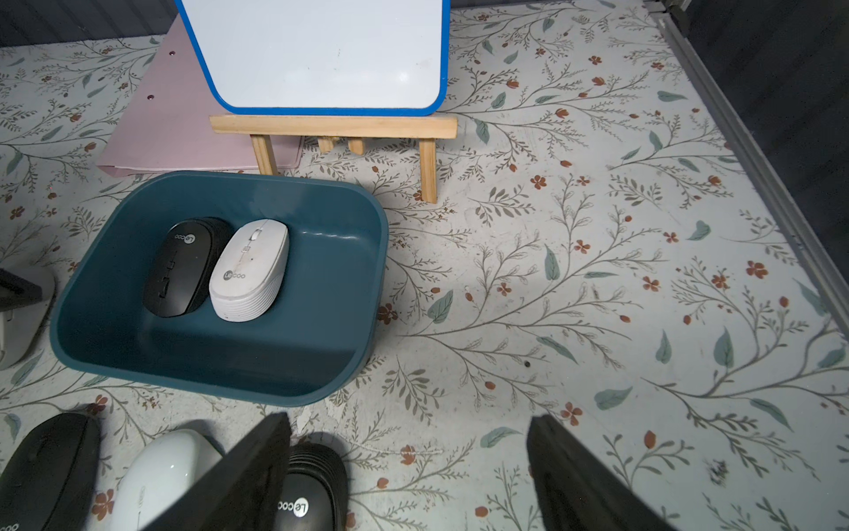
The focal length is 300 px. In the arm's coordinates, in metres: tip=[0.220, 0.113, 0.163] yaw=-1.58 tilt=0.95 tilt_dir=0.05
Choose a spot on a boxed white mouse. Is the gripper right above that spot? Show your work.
Boxed white mouse: at (246, 281)
Spot straight below the gripper: (429, 429)
Gap right in the image ~ -0.156 m
Gap up in the image ~ 0.105 m
Image right, in the arm's axes = (cos(yaw), sin(yaw)) = (cos(-1.58), sin(-1.58)) = (-0.009, -1.000)
Image up, in the arm's axes = (-sin(yaw), cos(yaw)) = (1.000, -0.009)
Move = gap right * image right + gap up * image up = -0.156 * (-0.009, -1.000) + 0.105 * (1.000, -0.009) = (0.106, 0.155) m
Goal = tip + move = (0.220, 0.113) + (0.106, 0.155) = (0.326, 0.268) m
Distance to move = sqrt(0.106**2 + 0.155**2) = 0.188 m
Lined up (within 0.02 m)? 0.188 >= 0.02, so no
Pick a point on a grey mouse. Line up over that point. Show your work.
Grey mouse: at (63, 465)
Spot straight below the gripper: (429, 429)
Gap right in the image ~ -0.270 m
Gap up in the image ~ -0.025 m
Image right, in the arm's axes = (cos(yaw), sin(yaw)) = (cos(-1.58), sin(-1.58)) = (-0.009, -1.000)
Image up, in the arm's axes = (-sin(yaw), cos(yaw)) = (1.000, -0.009)
Move = gap right * image right + gap up * image up = -0.270 * (-0.009, -1.000) + (-0.025) * (1.000, -0.009) = (-0.023, 0.270) m
Goal = tip + move = (0.220, 0.113) + (-0.023, 0.270) = (0.197, 0.383) m
Distance to move = sqrt((-0.023)**2 + 0.270**2) = 0.271 m
Lined up before moving (within 0.02 m)? 0.271 >= 0.02, so no
